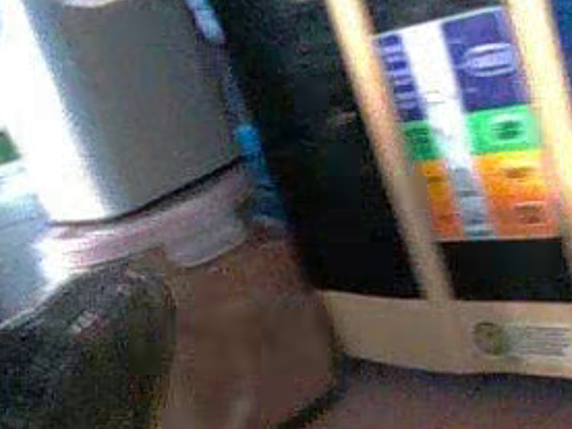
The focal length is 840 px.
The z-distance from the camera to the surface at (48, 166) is 45 centimeters.
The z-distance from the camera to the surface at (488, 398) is 41 centimeters.
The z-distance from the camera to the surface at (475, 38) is 33 centimeters.
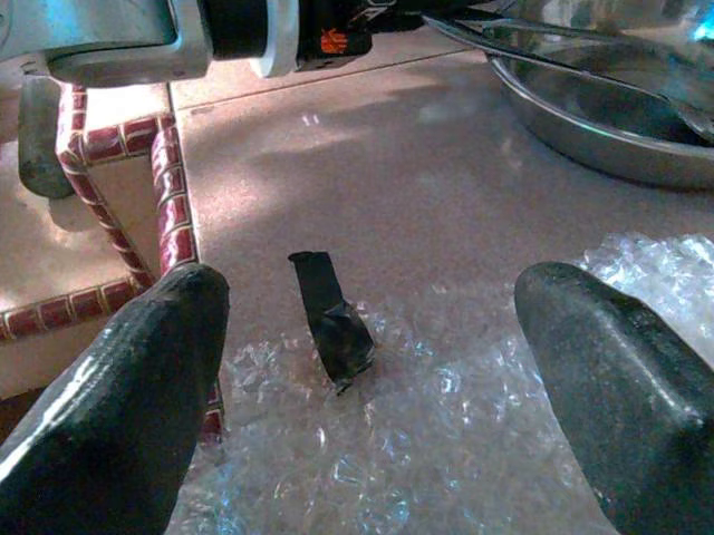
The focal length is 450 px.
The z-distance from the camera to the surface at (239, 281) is 17 centimeters.
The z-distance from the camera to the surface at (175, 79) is 19 centimeters.
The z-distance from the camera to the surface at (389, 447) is 11 centimeters.
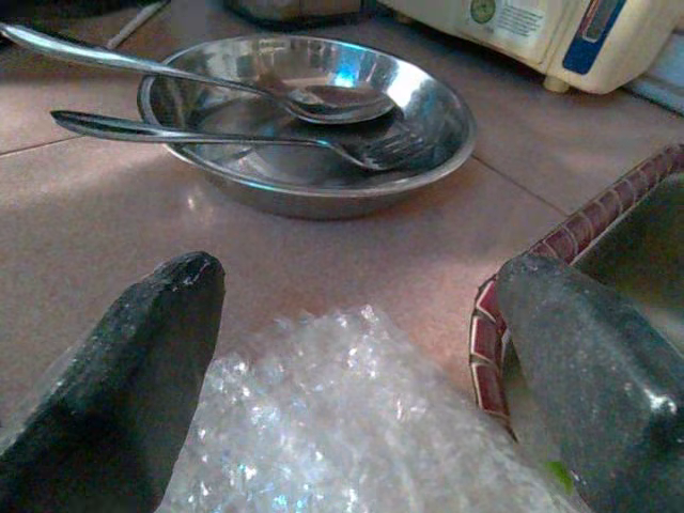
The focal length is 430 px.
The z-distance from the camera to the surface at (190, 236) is 18 centimeters.
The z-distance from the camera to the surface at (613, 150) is 27 centimeters.
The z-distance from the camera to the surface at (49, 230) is 18 centimeters.
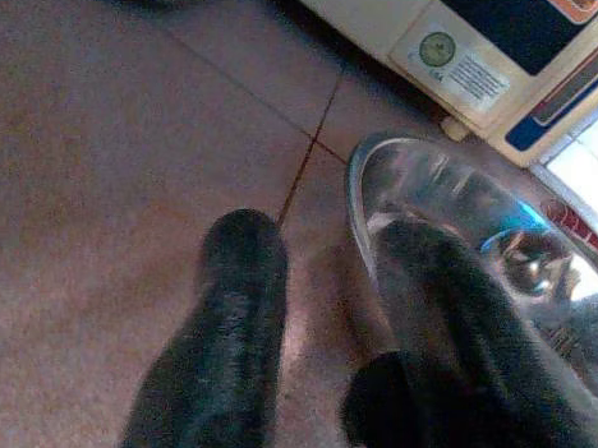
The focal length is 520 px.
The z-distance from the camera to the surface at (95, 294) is 11 centimeters.
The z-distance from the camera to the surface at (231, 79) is 21 centimeters.
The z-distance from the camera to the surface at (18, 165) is 12 centimeters.
